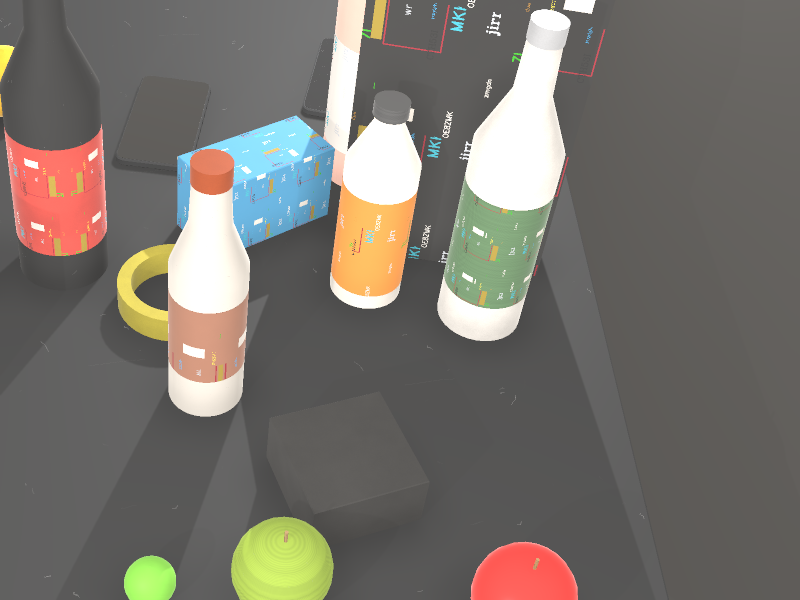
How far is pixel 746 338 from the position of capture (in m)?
1.273

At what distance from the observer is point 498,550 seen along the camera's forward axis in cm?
80.2

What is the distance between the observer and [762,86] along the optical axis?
1.277 meters

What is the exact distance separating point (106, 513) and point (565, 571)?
0.335 m

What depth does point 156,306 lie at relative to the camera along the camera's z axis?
1.010 metres

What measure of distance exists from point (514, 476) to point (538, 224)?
207mm

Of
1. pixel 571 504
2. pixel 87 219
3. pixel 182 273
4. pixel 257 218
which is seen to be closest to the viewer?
pixel 182 273

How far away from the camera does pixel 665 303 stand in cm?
153.4

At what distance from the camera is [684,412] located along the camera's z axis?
1.440m

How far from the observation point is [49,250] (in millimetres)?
977

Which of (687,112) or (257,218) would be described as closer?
(257,218)

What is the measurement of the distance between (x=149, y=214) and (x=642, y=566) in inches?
21.83

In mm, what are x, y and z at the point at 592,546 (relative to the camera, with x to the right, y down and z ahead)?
(147, 189, 884)

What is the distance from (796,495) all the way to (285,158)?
593mm

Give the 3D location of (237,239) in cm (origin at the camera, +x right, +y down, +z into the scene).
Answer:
(-11.8, -4.4, 83.6)

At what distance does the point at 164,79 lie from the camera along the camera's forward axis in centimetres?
125.2

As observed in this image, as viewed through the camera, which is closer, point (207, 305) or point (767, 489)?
point (207, 305)
